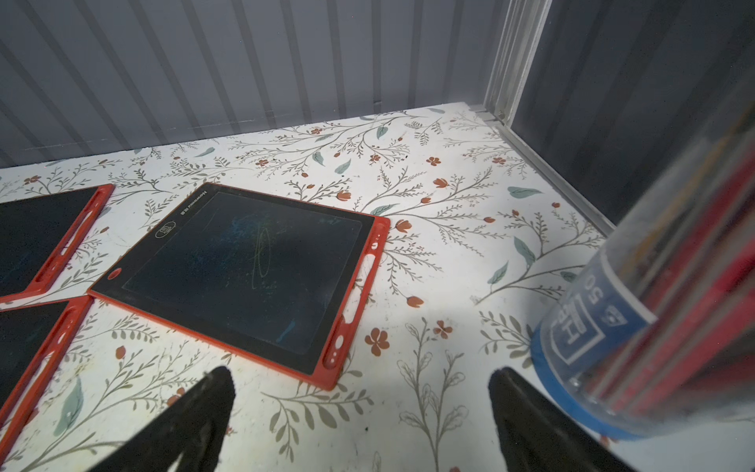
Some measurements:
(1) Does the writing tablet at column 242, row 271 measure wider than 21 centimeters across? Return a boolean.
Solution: False
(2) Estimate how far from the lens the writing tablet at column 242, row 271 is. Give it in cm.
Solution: Approximately 22.1 centimeters
